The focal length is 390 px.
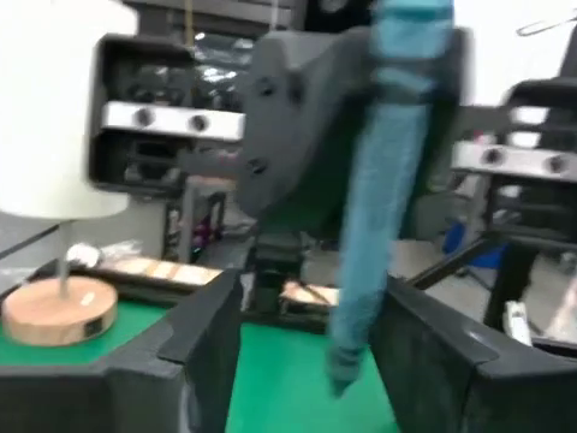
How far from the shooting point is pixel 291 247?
579 millimetres

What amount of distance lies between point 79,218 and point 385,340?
43.4 cm

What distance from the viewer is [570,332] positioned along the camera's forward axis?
2.507m

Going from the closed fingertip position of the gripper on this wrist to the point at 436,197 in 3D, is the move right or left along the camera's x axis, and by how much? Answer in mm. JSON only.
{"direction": "right", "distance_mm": 46}

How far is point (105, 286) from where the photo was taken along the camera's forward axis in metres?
0.563

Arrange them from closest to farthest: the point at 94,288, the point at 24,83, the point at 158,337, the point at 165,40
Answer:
the point at 158,337 → the point at 165,40 → the point at 24,83 → the point at 94,288

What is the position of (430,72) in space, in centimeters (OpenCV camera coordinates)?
(2.4, -2.5, 6.8)

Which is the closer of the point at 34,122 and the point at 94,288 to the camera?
the point at 34,122

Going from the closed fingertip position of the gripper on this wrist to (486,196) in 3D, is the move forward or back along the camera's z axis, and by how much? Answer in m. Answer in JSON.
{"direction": "forward", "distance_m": 0.046}

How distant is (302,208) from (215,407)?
6.3cm

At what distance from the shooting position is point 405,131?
72 mm

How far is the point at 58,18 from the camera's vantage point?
370mm

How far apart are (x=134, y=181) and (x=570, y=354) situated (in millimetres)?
806

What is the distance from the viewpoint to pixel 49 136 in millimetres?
394

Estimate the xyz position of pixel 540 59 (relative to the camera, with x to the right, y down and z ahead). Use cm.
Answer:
(204.5, -127.8, 327.7)

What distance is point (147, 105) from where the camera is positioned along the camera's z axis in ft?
0.485

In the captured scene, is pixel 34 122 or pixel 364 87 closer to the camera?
pixel 364 87

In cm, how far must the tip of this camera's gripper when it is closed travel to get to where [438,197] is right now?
5.8

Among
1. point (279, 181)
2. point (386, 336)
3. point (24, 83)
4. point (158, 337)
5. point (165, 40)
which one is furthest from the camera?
point (24, 83)

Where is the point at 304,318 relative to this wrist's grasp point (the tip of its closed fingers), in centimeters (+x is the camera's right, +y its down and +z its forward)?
(2.1, 14.2, 51.2)

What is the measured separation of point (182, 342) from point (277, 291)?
1.818 ft

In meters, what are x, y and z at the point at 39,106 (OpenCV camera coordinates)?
(-0.256, -0.113, 0.383)

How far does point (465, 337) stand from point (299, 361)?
0.501 meters

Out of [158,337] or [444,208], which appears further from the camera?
[444,208]

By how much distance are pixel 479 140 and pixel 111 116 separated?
14.1 centimetres

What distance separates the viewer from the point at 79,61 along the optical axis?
0.388 m

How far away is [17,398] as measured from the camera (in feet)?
0.111
